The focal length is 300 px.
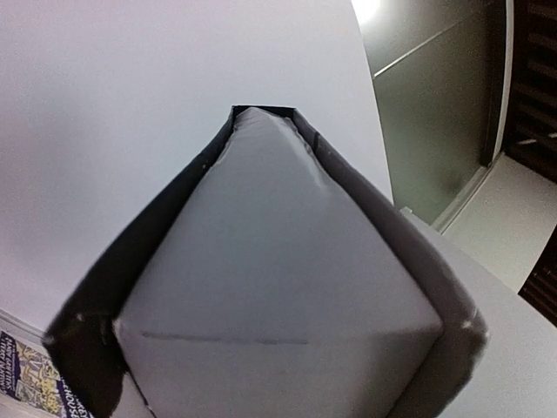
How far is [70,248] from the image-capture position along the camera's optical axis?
42.7cm

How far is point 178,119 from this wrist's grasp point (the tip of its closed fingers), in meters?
0.408

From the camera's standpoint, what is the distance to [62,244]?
0.416 meters

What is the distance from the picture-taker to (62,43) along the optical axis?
27.9 centimetres

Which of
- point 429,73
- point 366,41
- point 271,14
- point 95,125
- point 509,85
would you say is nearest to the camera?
point 95,125

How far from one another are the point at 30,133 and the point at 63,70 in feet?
0.329

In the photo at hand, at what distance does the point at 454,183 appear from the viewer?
132.1cm

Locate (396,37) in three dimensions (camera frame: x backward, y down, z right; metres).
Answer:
(-0.659, -0.442, 0.333)

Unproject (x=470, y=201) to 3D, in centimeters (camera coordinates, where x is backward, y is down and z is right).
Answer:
(-139.5, -1.1, 110.6)

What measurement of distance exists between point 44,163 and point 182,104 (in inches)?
9.00

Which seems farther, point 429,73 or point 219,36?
point 429,73

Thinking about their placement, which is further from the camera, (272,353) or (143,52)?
(143,52)

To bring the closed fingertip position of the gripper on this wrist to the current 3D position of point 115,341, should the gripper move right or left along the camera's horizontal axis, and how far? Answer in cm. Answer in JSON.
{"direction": "left", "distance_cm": 3.1}

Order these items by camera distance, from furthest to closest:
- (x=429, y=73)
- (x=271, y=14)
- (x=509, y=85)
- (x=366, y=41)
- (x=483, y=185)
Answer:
(x=483, y=185) → (x=509, y=85) → (x=429, y=73) → (x=366, y=41) → (x=271, y=14)

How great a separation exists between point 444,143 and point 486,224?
60.1 centimetres

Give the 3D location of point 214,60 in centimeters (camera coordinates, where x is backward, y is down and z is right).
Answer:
(-40.8, -21.6, -8.6)

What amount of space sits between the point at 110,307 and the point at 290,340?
1.30 inches

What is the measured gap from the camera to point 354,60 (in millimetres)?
553

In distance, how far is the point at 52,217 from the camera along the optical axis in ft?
1.266

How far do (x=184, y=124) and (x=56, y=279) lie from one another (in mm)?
372

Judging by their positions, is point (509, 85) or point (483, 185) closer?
point (509, 85)

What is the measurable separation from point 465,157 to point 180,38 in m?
1.425

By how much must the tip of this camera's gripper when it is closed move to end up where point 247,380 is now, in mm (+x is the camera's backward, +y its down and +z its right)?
(43, -17, -5)

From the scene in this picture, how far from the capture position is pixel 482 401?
0.519 meters

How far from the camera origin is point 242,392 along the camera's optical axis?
52 mm

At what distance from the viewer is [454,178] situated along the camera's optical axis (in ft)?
4.246

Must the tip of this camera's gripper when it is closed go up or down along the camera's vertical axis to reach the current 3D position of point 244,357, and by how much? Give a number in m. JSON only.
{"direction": "up", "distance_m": 0.024}
